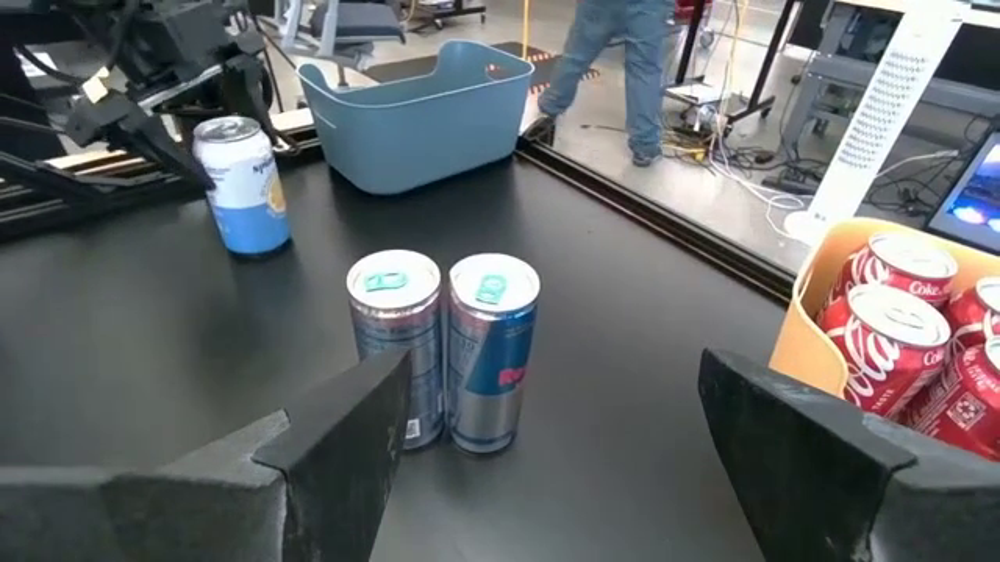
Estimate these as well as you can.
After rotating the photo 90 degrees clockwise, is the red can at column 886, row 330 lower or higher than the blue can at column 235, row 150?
Lower
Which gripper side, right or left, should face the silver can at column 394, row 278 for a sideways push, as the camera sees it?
Left
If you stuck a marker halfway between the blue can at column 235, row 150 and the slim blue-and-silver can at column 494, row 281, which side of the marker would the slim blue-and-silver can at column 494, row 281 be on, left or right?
Right
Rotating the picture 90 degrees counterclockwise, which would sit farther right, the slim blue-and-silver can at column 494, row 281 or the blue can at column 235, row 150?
The slim blue-and-silver can
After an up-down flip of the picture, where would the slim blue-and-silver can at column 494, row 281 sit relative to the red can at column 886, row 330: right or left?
Left
